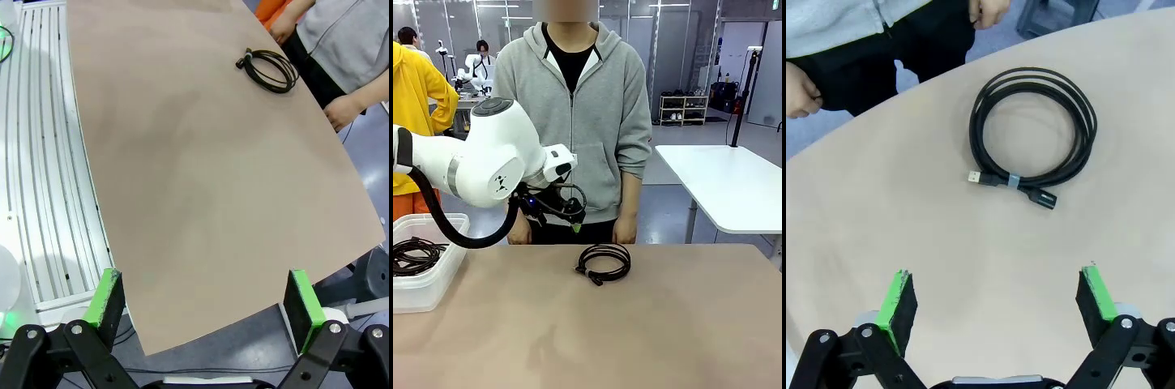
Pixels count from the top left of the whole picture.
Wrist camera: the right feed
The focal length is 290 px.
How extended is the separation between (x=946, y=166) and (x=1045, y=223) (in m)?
0.134

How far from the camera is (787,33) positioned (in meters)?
0.295

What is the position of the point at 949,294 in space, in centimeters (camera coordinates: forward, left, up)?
(32.6, 3.7, -11.6)

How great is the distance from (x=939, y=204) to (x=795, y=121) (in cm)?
137.8

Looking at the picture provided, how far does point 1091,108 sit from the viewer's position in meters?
0.325

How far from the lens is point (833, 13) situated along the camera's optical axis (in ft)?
0.954

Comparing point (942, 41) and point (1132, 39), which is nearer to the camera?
point (1132, 39)

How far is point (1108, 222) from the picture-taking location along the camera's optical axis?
0.338m

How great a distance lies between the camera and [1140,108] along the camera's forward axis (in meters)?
0.359

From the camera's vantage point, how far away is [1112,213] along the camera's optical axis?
340 mm

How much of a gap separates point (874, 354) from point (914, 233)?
0.256m

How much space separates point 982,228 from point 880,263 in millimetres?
130

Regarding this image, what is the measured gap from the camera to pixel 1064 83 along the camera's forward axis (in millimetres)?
365

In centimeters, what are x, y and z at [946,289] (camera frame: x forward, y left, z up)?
(32.7, 4.0, -10.9)

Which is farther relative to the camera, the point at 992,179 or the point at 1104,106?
the point at 1104,106

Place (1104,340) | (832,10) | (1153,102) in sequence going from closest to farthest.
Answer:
1. (1104,340)
2. (832,10)
3. (1153,102)

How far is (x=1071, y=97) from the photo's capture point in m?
0.343

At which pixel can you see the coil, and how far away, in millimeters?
(978, 130), 331 millimeters
